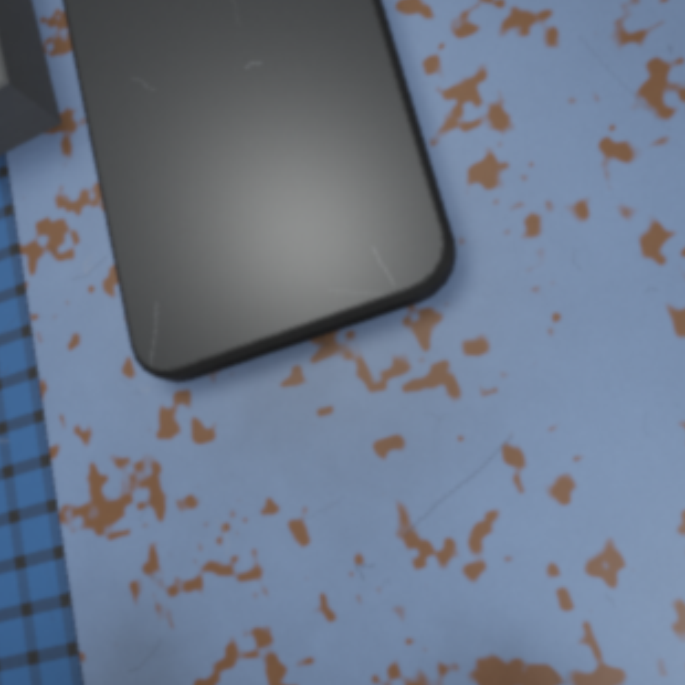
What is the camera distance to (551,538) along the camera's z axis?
154 millimetres

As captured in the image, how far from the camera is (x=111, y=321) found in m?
0.193

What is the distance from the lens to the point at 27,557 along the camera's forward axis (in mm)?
186

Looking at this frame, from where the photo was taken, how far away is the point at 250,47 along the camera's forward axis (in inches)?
7.38

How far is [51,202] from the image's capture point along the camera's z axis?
206 mm

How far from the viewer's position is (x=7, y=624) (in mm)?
183

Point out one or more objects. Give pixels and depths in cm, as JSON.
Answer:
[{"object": "phone", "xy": [237, 74], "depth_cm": 18.7}]

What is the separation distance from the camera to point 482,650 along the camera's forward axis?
0.501ft

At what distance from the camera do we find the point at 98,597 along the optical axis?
0.179 m
